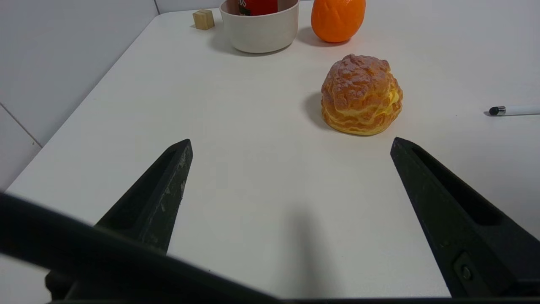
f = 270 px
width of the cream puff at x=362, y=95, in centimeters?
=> around 7.2 cm
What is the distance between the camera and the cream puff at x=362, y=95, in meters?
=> around 0.223 m
